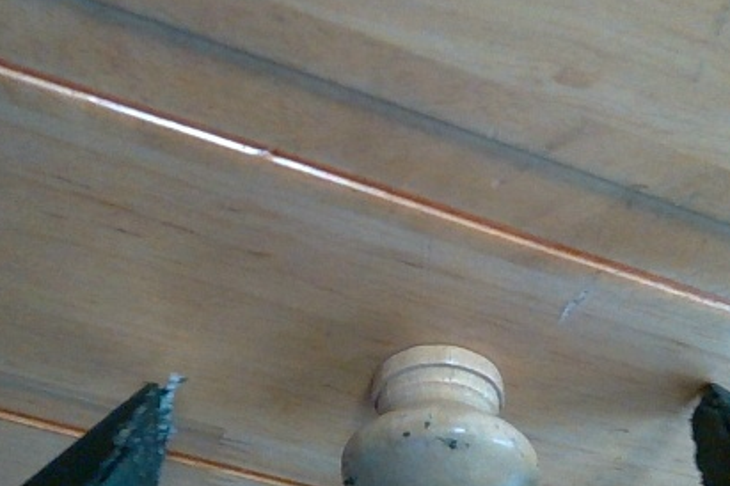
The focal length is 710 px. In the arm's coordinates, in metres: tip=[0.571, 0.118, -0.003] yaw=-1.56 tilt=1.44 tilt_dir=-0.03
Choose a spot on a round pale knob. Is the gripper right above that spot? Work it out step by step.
Round pale knob: at (439, 467)
Spot straight below the gripper: (415, 401)
Offset right in the image ≈ 0.001 m
Offset up in the image ≈ -0.015 m
Image right, in the arm's axes = (cos(yaw), sin(yaw)) = (cos(-1.56), sin(-1.56)) = (0.011, -1.000)
Image up, in the arm's axes = (-sin(yaw), cos(yaw)) = (1.000, 0.011)
Move = offset right × image right + offset up × image up = 0.001 × (0.011, -1.000) + (-0.015) × (1.000, 0.011) = (-0.015, -0.001) m
Goal = tip + move = (0.571, 0.118) + (-0.015, -0.001) = (0.556, 0.117) m
Length of the move = √((-0.015)² + (-0.001)²) = 0.015 m
Lined up (within 0.02 m)? 0.015 < 0.02, so yes
